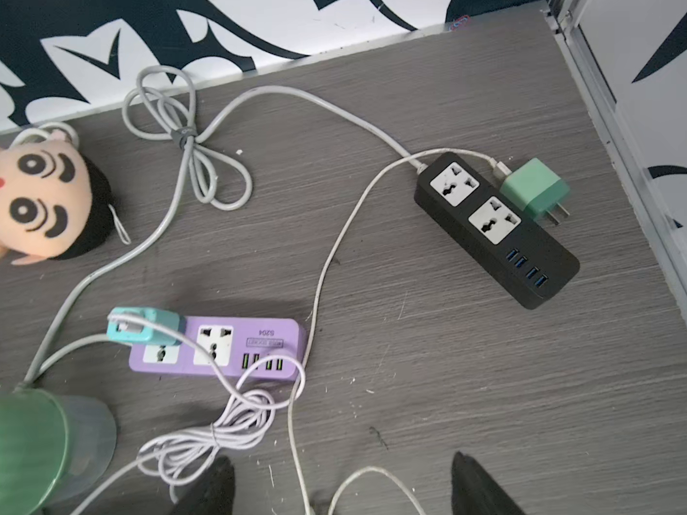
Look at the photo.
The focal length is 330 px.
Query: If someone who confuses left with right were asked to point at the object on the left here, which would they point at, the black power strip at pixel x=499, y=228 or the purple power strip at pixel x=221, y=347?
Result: The black power strip
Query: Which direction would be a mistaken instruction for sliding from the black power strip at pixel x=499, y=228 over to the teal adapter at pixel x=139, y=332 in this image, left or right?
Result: Right
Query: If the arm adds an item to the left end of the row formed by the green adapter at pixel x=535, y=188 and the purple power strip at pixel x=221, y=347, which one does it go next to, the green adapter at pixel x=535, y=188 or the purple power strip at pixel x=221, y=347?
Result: The purple power strip
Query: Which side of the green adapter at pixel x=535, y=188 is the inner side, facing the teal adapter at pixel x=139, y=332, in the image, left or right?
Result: Left
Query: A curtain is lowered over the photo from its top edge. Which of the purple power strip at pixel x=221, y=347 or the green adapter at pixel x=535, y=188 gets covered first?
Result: The green adapter
